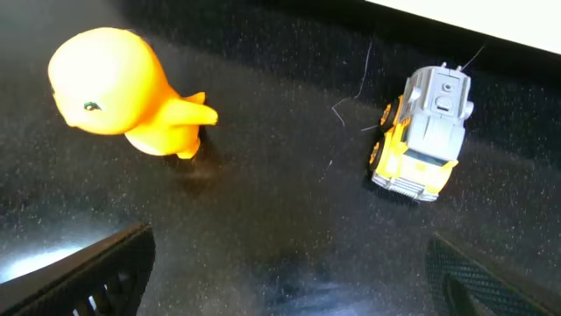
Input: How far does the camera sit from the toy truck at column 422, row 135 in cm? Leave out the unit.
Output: 21.4
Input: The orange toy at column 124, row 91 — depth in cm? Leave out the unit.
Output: 17.0
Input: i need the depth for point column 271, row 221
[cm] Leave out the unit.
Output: 26.3
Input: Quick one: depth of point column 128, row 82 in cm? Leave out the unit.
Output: 17.1
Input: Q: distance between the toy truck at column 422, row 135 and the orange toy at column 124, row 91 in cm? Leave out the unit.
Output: 20.9
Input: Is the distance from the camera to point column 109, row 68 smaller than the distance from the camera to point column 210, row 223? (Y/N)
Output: Y.
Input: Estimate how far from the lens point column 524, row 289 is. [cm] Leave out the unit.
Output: 6.2
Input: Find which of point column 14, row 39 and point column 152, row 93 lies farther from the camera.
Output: point column 14, row 39
